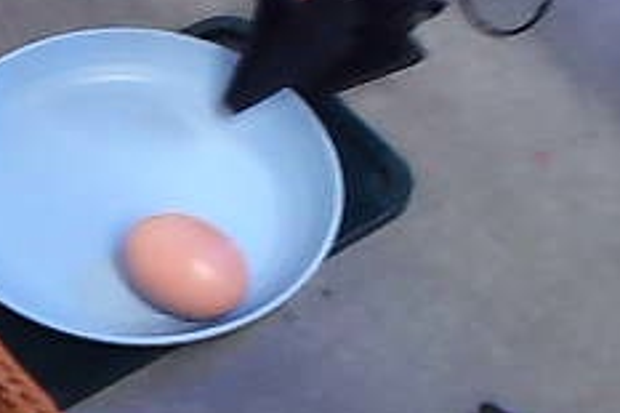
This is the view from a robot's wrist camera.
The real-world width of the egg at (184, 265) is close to 6.0 centimetres.
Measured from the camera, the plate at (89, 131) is 64.5 centimetres away.
